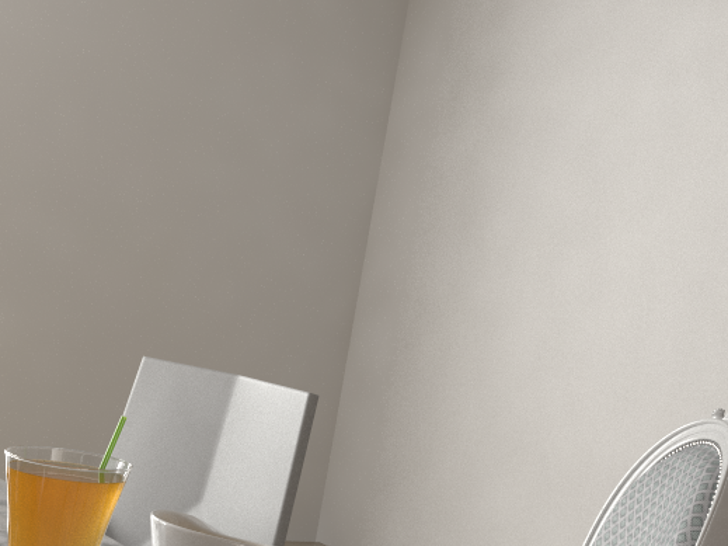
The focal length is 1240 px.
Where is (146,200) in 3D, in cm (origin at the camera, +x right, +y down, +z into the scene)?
(-73, -25, 425)

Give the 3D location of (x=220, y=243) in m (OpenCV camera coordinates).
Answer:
(-0.50, -0.10, 4.44)

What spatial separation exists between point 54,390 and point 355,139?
1.47 meters

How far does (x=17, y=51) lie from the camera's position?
13.0 ft

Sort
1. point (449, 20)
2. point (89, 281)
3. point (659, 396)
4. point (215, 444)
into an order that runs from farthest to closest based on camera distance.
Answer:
point (449, 20) > point (89, 281) > point (659, 396) > point (215, 444)

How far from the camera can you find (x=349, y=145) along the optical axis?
4733mm

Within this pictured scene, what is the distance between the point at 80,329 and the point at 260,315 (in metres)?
0.68

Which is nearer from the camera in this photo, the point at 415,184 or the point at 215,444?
the point at 215,444

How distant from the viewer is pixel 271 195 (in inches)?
179

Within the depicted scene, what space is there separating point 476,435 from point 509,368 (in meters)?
0.26

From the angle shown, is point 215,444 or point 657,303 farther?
point 657,303

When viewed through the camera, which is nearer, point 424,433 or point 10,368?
point 10,368

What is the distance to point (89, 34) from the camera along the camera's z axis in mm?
4095

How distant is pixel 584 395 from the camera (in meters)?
3.80

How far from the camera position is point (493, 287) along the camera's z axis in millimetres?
4204

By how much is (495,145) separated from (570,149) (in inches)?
14.3

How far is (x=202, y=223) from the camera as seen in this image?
14.4ft

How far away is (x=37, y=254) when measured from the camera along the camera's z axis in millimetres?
4043

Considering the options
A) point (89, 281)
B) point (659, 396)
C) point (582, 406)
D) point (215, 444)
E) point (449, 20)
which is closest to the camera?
point (215, 444)

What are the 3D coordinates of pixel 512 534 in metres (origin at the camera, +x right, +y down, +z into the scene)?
(0.47, 0.83, 3.95)

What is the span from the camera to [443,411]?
4304 mm

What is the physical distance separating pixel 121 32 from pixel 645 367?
6.64ft

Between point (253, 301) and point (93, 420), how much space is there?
71cm
